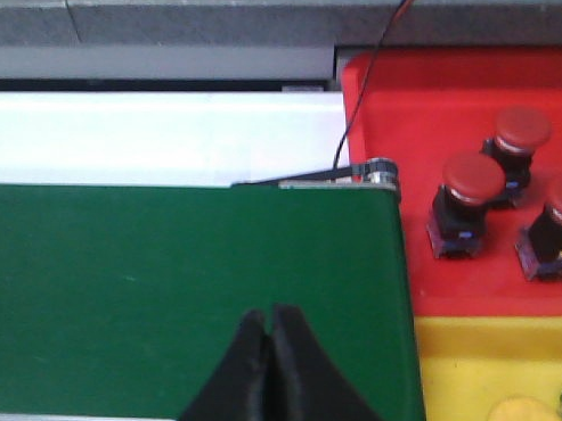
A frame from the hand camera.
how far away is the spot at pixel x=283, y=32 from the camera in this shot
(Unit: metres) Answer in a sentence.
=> In this image, the depth of the spot at pixel x=283, y=32 is roughly 0.47 m.
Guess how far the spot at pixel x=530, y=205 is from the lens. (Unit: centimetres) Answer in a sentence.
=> The camera sees the spot at pixel x=530, y=205 at a depth of 44 cm.
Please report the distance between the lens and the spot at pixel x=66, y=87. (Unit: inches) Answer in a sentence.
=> The z-distance from the camera to the spot at pixel x=66, y=87 is 21 in.
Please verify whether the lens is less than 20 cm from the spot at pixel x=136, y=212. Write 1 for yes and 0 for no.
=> 0
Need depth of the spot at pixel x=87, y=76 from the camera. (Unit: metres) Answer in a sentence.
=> Measured from the camera, the spot at pixel x=87, y=76 is 0.53 m away.
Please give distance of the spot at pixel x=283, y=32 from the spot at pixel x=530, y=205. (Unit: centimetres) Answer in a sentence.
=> The spot at pixel x=530, y=205 lies at a distance from the spot at pixel x=283, y=32 of about 24 cm.
